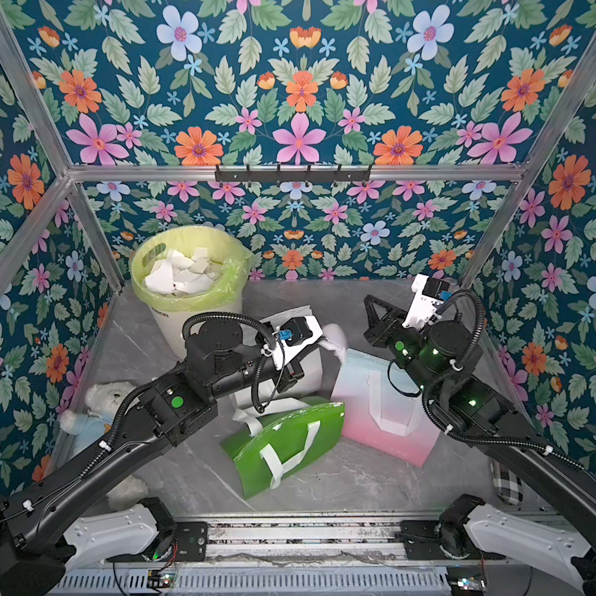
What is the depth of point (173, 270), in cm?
87.4
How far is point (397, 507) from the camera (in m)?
0.805
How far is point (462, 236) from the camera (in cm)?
113.6
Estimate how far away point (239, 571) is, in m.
0.722
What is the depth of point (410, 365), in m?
0.571
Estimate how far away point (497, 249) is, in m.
1.106
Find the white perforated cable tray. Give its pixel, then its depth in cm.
(394, 581), 71.3 cm
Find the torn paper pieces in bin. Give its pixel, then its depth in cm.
(195, 273), 90.7 cm
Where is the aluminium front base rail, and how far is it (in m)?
(248, 545), 0.764 m
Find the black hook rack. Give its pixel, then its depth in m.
(275, 177), 0.938 m
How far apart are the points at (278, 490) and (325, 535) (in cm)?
13.1
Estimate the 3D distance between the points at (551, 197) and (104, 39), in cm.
107.1
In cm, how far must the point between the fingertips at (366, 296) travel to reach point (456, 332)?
20.1
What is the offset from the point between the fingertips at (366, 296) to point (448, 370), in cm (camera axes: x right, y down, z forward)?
6.1, 10.9, -19.3
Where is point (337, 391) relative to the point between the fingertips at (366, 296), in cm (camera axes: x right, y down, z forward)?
-3.2, 20.2, 11.8
